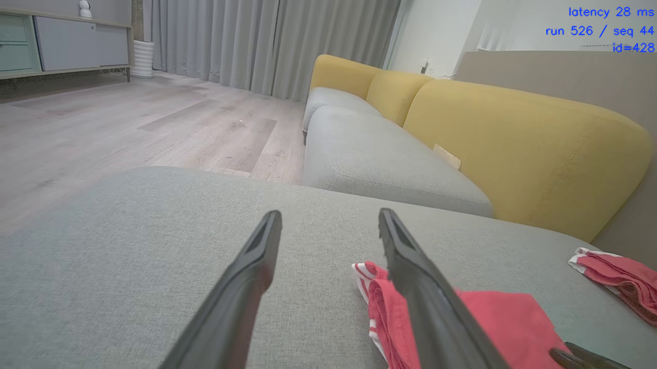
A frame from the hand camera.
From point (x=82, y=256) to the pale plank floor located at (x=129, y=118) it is 179.7 centimetres.
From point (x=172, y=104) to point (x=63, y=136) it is 100.8 centimetres.
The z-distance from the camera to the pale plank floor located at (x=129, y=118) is 158.3 centimetres.
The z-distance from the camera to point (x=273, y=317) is 22.2 centimetres.
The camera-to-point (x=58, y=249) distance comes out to 23.8 centimetres.
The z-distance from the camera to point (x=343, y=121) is 118.4 centimetres.
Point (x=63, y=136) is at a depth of 118.2 centimetres.
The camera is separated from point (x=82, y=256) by 23.6 centimetres.
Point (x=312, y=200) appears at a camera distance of 43.1 centimetres.
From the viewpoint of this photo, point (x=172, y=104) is 207.4 centimetres away.
